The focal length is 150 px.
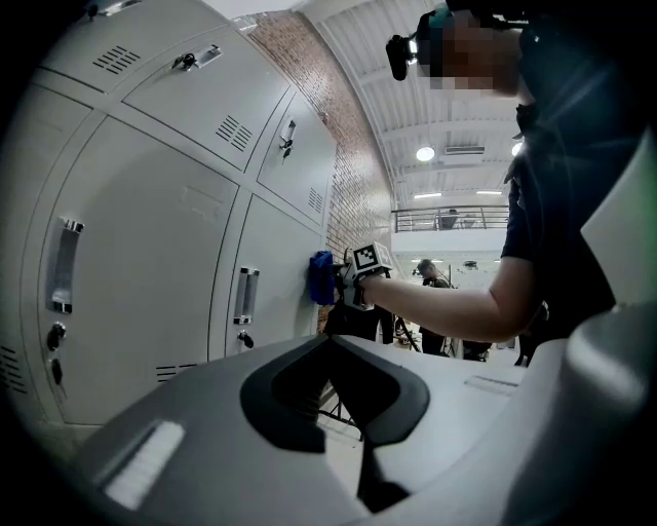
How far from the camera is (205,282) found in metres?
0.205

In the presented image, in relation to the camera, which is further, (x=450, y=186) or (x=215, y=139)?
(x=450, y=186)

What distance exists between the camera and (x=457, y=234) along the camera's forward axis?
12.783ft

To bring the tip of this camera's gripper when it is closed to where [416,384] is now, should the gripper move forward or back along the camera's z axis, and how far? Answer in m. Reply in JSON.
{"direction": "back", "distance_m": 0.062}

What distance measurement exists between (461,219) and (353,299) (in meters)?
5.869

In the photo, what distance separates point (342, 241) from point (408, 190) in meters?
4.817

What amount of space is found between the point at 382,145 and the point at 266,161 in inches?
193.27

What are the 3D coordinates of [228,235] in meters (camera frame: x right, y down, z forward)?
(-0.174, -0.044, 0.240)

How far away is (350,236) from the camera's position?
1931 mm

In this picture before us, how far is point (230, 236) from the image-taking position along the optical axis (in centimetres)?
24.3

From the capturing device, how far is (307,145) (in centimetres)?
42.9

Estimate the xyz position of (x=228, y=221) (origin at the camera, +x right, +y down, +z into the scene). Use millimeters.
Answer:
(-175, -70, 239)

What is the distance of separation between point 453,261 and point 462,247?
531 millimetres

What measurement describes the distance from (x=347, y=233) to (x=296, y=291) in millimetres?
1541

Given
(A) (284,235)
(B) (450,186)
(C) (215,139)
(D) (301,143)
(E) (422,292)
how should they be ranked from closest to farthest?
(C) (215,139) < (E) (422,292) < (A) (284,235) < (D) (301,143) < (B) (450,186)

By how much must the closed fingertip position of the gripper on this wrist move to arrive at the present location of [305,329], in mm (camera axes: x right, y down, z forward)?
(-75, 142, 310)

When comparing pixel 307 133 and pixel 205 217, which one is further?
pixel 307 133

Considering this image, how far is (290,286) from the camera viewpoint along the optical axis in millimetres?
373

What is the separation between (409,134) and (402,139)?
0.233 metres

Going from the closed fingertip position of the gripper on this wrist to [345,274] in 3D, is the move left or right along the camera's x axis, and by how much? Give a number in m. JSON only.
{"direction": "right", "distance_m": 0.035}

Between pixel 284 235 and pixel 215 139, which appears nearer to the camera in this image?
pixel 215 139

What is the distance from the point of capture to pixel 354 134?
2233 millimetres

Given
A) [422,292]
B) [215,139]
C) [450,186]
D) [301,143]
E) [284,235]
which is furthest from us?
[450,186]

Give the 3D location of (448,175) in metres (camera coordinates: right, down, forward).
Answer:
(3.975, -2.872, 4.020)

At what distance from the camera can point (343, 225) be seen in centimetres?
175.0

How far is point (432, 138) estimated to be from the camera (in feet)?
10.694

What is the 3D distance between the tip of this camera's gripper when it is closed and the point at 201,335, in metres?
0.234
